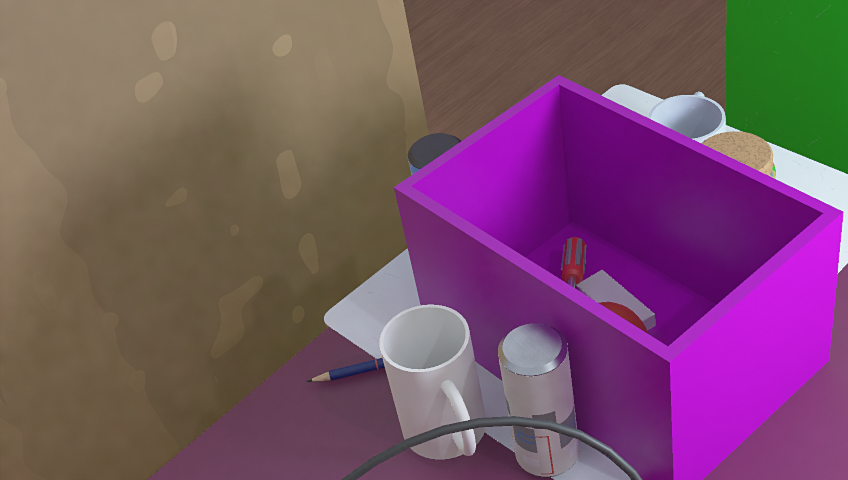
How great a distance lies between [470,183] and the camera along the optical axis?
1.077 metres

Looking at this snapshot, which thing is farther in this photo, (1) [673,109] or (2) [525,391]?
(1) [673,109]

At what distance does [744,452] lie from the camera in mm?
981

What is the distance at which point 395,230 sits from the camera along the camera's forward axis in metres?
1.753

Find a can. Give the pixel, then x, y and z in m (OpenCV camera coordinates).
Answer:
(539, 396), at (0.087, 0.118, 0.921)

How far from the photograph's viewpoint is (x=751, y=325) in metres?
0.903

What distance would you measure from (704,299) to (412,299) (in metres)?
0.273

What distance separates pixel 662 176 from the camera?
1.056 metres

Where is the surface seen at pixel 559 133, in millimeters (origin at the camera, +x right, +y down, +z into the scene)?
(126, -99, 1132)

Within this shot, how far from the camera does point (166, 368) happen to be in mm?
1521

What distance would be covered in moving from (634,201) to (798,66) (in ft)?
1.624

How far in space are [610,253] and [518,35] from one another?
70.81 inches

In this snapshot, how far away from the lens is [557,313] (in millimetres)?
928

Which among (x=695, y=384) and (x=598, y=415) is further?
(x=598, y=415)

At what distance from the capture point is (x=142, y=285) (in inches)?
56.64

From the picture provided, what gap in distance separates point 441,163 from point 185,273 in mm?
546

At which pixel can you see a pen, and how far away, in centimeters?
(350,370), 110.3 centimeters

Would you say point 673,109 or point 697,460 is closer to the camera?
point 697,460

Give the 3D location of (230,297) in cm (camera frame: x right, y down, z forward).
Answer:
(-24.8, 7.4, 155.6)
